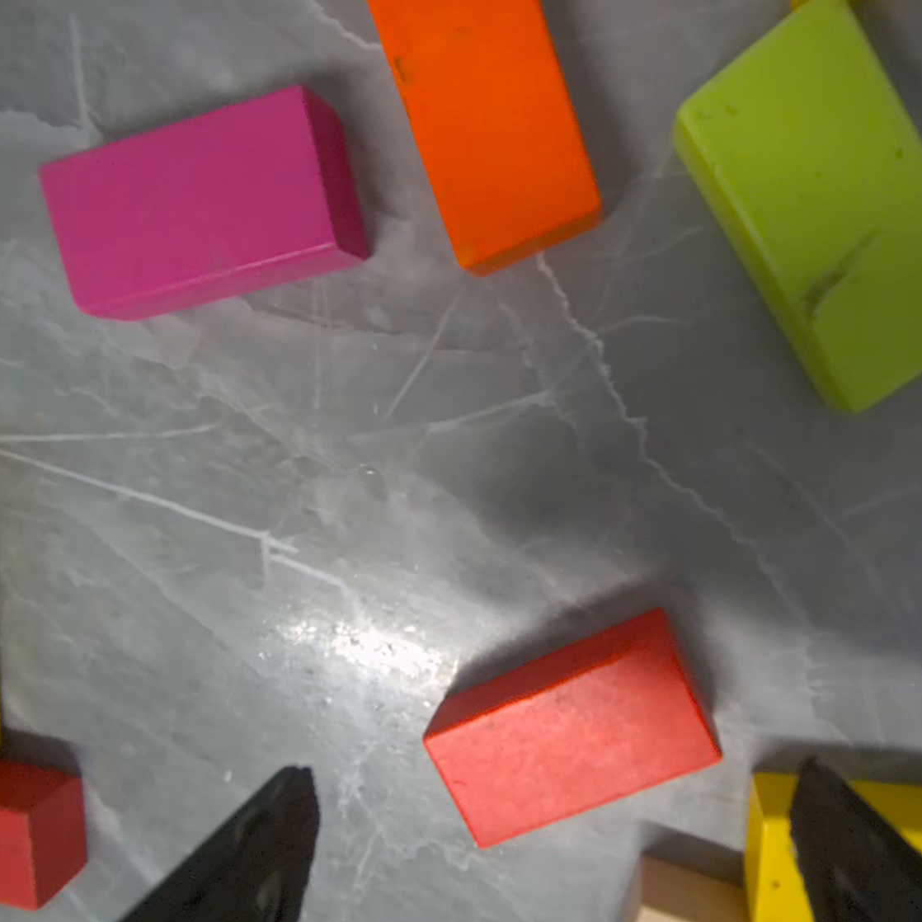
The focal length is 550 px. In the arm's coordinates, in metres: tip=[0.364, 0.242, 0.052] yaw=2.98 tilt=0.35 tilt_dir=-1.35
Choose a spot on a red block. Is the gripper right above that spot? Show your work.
Red block: pixel (586, 726)
Where the gripper would land: (547, 719)
Gap right in the picture: about 0.008 m
Gap up in the picture: about -0.001 m
Picture right, in the arm's axes = (cos(yaw), sin(yaw)) = (cos(2.98), sin(2.98)) = (-0.987, 0.161)
Picture up, in the arm's axes = (-sin(yaw), cos(yaw)) = (-0.161, -0.987)
Move = gap right * picture right + gap up * picture up = 0.008 * (-0.987, 0.161) + (-0.001) * (-0.161, -0.987) = (-0.008, 0.002) m
New position = tip + move = (0.364, 0.242) + (-0.008, 0.002) = (0.356, 0.244) m
Length of the move = sqrt((-0.008)^2 + 0.002^2) = 0.008 m
Lined up (within 0.02 m)? 0.008 < 0.02, so yes
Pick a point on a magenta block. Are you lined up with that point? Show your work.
Magenta block: pixel (207, 211)
Where the gripper would land: (547, 719)
Gap right in the picture: about -0.070 m
Gap up in the picture: about 0.098 m
Picture right, in the arm's axes = (cos(yaw), sin(yaw)) = (cos(2.98), sin(2.98)) = (-0.987, 0.161)
Picture up, in the arm's axes = (-sin(yaw), cos(yaw)) = (-0.161, -0.987)
Move = gap right * picture right + gap up * picture up = -0.070 * (-0.987, 0.161) + 0.098 * (-0.161, -0.987) = (0.053, -0.108) m
New position = tip + move = (0.364, 0.242) + (0.053, -0.108) = (0.417, 0.134) m
Length of the move = sqrt(0.053^2 + (-0.108)^2) = 0.120 m
Lined up (within 0.02 m)? 0.120 >= 0.02, so no
